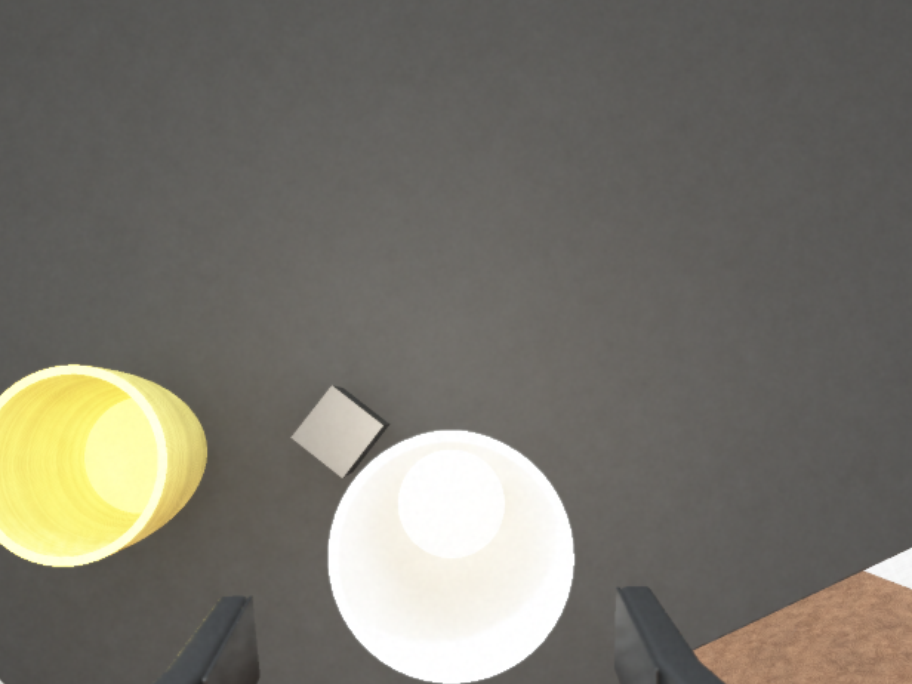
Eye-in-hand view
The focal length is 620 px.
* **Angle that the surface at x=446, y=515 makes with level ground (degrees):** 0 degrees
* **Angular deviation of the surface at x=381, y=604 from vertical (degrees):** 2 degrees
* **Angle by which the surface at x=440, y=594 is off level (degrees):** 84 degrees
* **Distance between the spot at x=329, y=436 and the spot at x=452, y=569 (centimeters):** 9 cm
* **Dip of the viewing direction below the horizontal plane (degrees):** 83 degrees
